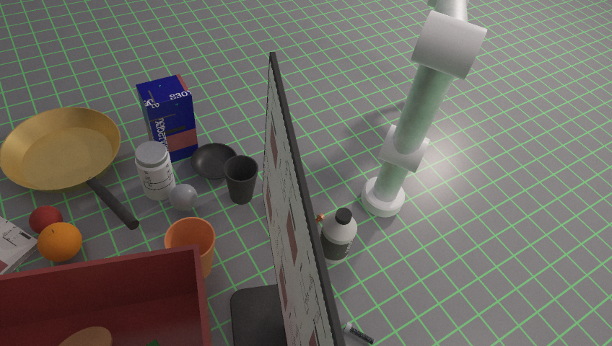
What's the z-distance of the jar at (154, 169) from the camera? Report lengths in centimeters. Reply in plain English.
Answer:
About 85.0 cm.
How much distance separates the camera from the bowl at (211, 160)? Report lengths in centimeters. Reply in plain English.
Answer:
Approximately 101.3 cm.
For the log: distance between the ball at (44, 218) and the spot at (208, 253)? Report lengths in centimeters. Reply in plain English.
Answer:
Close to 33.6 cm.
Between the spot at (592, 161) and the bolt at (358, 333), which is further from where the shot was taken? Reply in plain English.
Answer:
That's the spot at (592, 161).
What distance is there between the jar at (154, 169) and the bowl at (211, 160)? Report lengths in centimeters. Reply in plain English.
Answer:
18.1 cm
